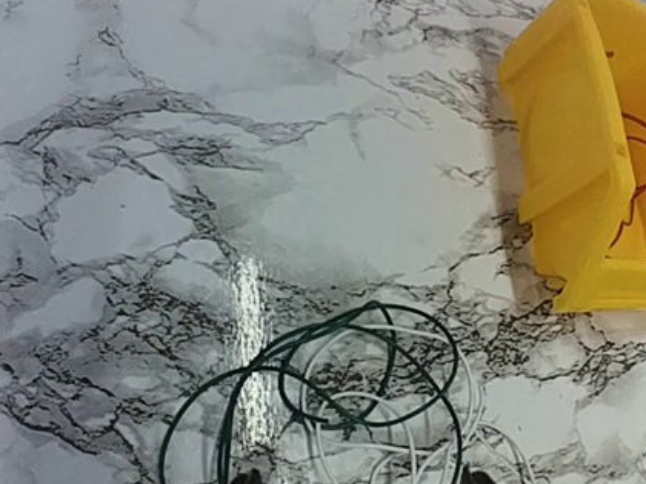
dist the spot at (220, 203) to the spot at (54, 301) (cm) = 8.0
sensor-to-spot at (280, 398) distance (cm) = 19.5
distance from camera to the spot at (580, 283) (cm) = 20.9
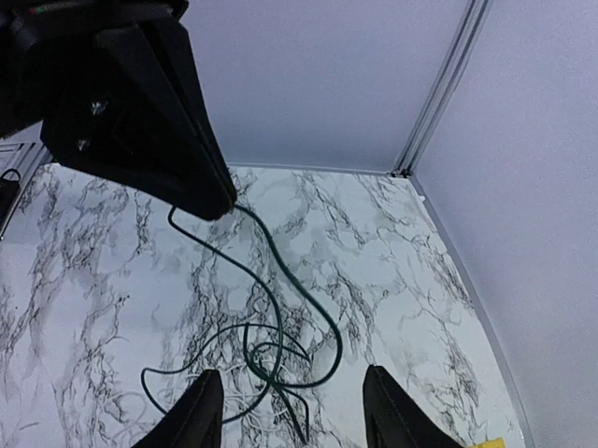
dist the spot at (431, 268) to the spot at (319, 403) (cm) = 27.5
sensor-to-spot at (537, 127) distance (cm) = 34.6
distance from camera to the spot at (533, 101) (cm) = 34.6
